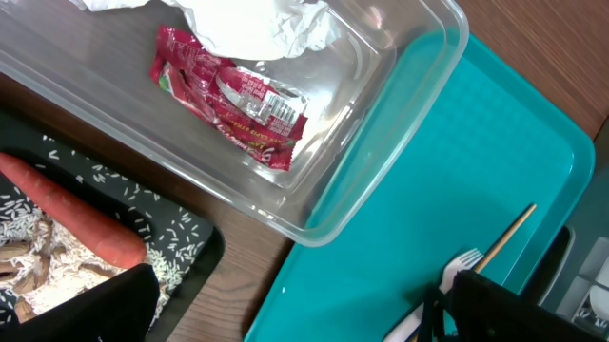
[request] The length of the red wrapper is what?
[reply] 125 mm
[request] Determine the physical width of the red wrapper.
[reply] 53 mm
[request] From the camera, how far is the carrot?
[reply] 244 mm
